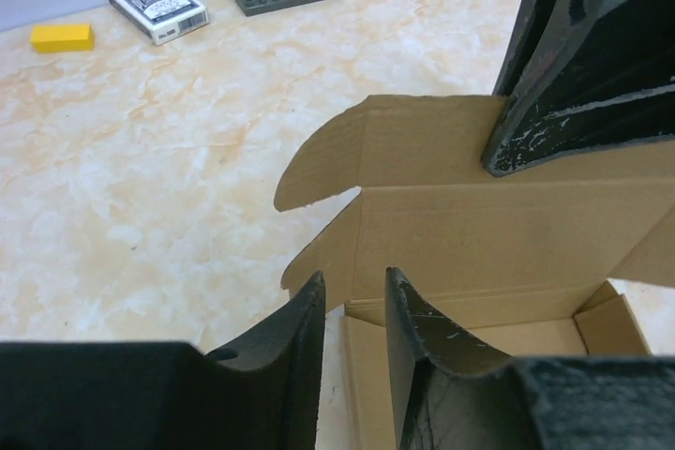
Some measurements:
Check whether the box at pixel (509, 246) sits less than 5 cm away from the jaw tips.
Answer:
No.
